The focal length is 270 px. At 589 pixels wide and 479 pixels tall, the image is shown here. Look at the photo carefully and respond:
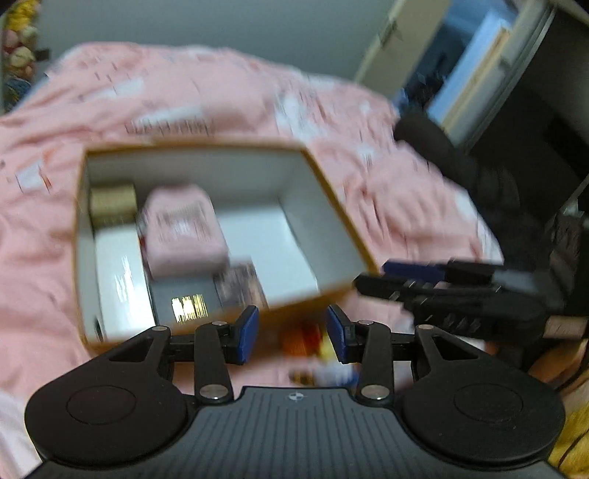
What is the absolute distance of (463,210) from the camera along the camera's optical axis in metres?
0.380

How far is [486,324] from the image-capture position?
0.369ft

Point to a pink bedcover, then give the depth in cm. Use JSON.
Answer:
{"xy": [405, 192], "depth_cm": 42.9}

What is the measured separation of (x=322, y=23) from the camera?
1.176 metres

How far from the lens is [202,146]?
0.269 m

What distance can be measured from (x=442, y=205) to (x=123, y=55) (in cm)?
77.2

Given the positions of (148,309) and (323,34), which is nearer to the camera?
(148,309)

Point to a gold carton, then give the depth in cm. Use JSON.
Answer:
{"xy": [112, 205], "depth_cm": 22.3}

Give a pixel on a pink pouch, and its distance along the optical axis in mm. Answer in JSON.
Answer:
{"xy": [182, 228], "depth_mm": 257}

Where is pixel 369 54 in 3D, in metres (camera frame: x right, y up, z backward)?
(0.422, 1.284, -1.441)

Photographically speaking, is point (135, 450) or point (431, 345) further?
point (431, 345)

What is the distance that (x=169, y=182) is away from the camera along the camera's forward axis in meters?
0.285

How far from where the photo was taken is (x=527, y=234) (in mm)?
482

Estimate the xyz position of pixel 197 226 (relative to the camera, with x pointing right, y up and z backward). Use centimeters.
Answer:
(-11.2, 2.2, -26.8)

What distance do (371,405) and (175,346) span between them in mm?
68

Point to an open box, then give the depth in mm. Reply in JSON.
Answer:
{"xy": [331, 206], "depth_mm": 331}

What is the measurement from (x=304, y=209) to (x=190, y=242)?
16.8 cm

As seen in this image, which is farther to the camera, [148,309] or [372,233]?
[372,233]

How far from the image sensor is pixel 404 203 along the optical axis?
1.389 feet

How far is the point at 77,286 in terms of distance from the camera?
0.440 ft

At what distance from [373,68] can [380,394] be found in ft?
6.536
